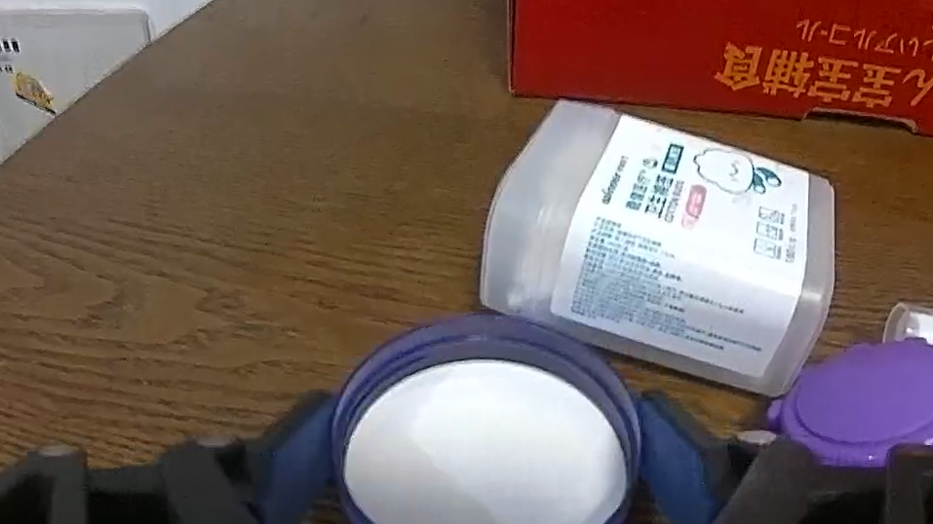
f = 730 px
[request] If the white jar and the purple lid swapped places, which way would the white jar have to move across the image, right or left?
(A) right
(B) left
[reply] (A) right
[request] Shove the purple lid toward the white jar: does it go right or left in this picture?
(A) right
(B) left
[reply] (B) left
